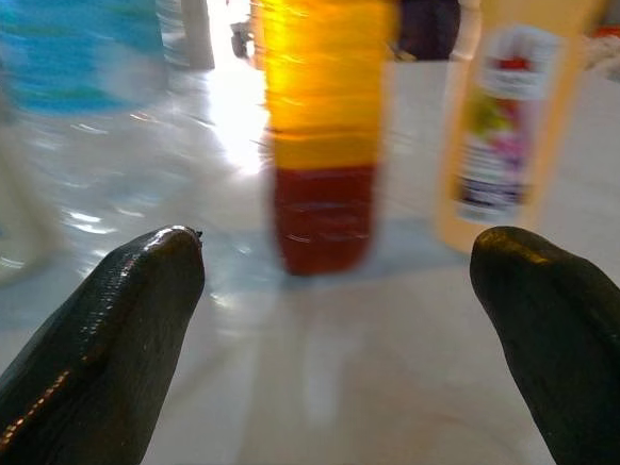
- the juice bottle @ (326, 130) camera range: 18.1 cm
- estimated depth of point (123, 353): 6.3 cm
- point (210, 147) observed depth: 39.0 cm
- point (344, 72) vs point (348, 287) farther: Point (348, 287)
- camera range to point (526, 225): 22.4 cm
